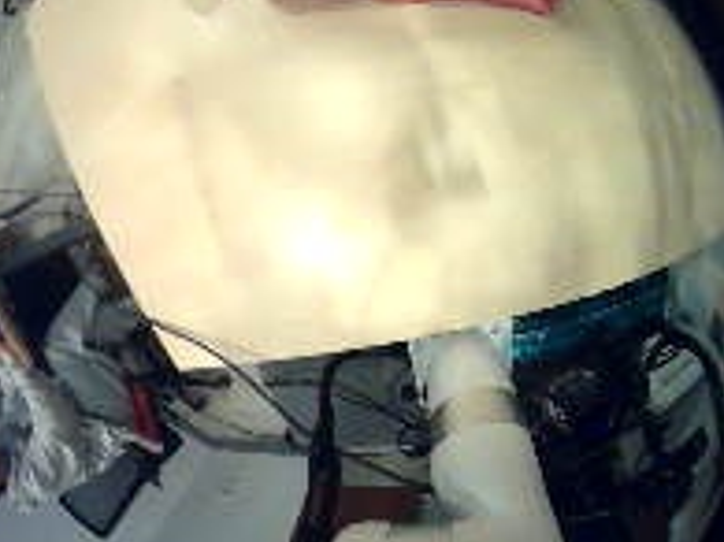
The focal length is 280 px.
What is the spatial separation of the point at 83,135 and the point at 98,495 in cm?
143.7

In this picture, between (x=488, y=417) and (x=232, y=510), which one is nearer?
(x=488, y=417)

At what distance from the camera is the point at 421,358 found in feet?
1.21

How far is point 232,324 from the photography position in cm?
33.8

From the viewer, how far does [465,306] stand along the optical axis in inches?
12.15

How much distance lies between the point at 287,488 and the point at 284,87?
5.770 feet

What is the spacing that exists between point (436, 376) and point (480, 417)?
0.274 feet

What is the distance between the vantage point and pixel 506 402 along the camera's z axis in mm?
238

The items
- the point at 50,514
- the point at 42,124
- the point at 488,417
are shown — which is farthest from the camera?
the point at 42,124

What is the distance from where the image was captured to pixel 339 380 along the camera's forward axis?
0.57 m

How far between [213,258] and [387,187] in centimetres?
21.5

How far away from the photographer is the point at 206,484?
1.28 metres

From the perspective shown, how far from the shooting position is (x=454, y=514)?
0.567ft

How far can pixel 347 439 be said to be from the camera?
0.70 m

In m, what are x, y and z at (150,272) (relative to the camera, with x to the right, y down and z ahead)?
(-0.295, -0.003, 0.317)

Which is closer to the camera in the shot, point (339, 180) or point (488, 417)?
point (488, 417)

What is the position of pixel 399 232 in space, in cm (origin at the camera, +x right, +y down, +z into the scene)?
(3.7, -3.8, 28.4)

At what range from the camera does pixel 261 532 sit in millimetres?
991

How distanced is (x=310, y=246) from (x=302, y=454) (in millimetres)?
1659

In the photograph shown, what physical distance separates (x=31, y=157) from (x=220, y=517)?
106.36 inches

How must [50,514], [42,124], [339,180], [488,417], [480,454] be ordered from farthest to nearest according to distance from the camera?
[42,124] > [50,514] > [339,180] > [488,417] > [480,454]

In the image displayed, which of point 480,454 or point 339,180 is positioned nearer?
point 480,454

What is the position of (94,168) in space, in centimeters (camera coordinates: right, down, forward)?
(-35.6, -16.2, 25.8)
